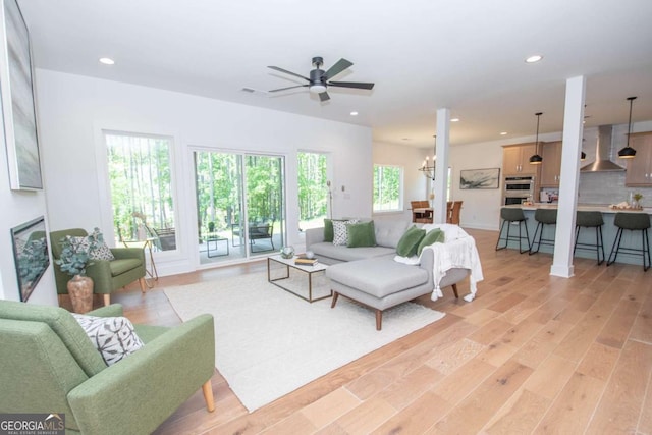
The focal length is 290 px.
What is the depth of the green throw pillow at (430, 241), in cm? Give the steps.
Edges: (417, 248), (444, 233)
True span ≈ 34.0 cm
Span in the image = √((444 − 417)² + (248 − 233)²) = 31 px
Distance = focal length × true span ÷ span in the image = 290 × 34.0 ÷ 31 = 318.1 cm
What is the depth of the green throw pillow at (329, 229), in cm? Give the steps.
Edges: (328, 218), (328, 242)
True span ≈ 37.4 cm
Span in the image = 242 − 218 = 24 px
Distance = focal length × true span ÷ span in the image = 290 × 37.4 ÷ 24 = 451.9 cm
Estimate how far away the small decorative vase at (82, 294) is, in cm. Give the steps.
Edges: (80, 275), (80, 313)
True span ≈ 38.8 cm
Span in the image = 313 − 275 = 38 px
Distance = focal length × true span ÷ span in the image = 290 × 38.8 ÷ 38 = 296.1 cm
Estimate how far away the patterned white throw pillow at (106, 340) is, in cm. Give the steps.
Edges: (74, 313), (111, 365)
True span ≈ 27.2 cm
Span in the image = √((111 − 74)² + (365 − 313)²) = 64 px
Distance = focal length × true span ÷ span in the image = 290 × 27.2 ÷ 64 = 123.2 cm
